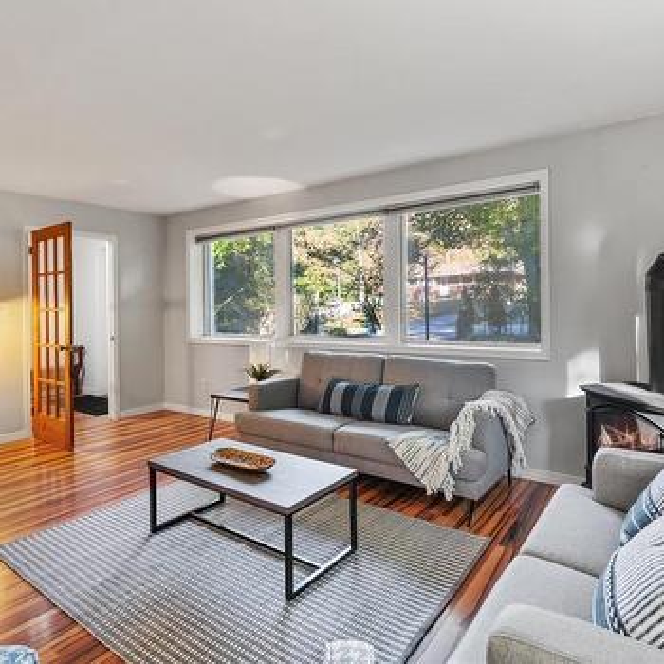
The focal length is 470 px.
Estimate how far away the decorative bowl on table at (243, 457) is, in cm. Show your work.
Endpoints: (212, 453), (273, 466)
Actual size ~ 33.4 cm
Size in pixels = sqrt((273 - 212)**2 + (466 - 453)**2) = 62 px
Depth = focal length * actual size / size in pixels = 470 * 33.4 / 62 = 253.2 cm
